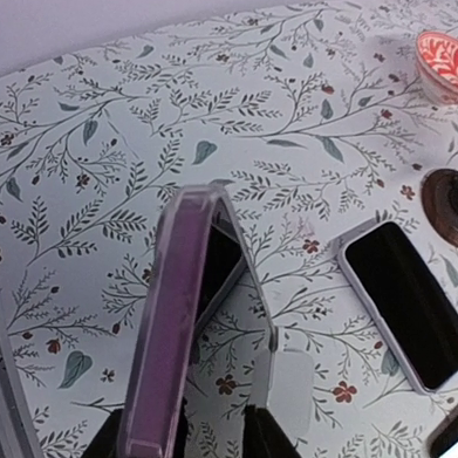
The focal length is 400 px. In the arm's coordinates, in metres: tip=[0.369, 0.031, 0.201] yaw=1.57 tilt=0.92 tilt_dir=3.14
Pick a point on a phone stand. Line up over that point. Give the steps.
Phone stand: pixel (457, 207)
Going straight down, the gripper lands at: (190, 425)
Offset right in the picture ≈ 0.265 m
Offset up in the picture ≈ 0.172 m
Picture right, in the arm's axes = (cos(yaw), sin(yaw)) = (cos(1.57), sin(1.57)) = (0.001, 1.000)
Picture up, in the arm's axes = (-sin(yaw), cos(yaw)) = (-1.000, 0.001)
Move = offset right · picture right + offset up · picture up = 0.265 · (0.001, 1.000) + 0.172 · (-1.000, 0.001) = (-0.172, 0.265) m
New position = tip + move = (0.369, 0.031) + (-0.172, 0.265) = (0.197, 0.296) m
Distance to move = √((-0.172)² + 0.265²) = 0.316 m
Lined up already (within 0.02 m)? 0.316 ≥ 0.02, so no
